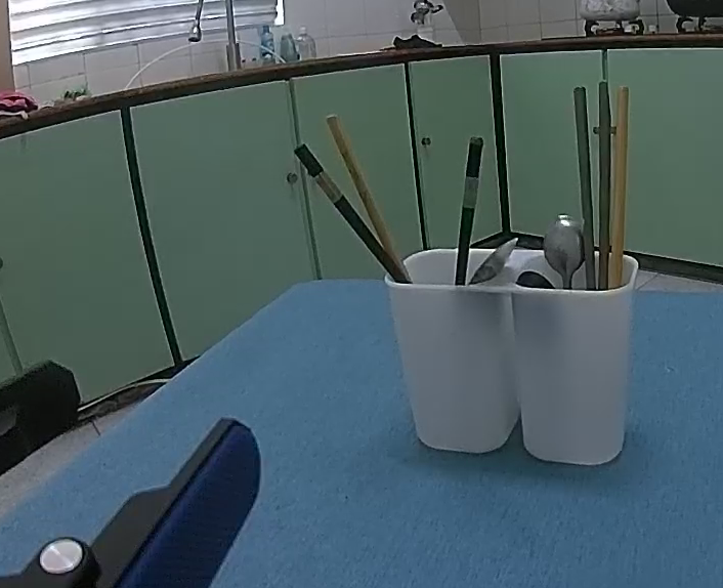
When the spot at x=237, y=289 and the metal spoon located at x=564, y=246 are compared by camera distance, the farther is the spot at x=237, y=289.
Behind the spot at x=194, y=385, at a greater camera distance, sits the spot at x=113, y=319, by 1.00 m.
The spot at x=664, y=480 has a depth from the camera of 0.34 m.
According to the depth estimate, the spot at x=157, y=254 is 1.59 m from the camera.
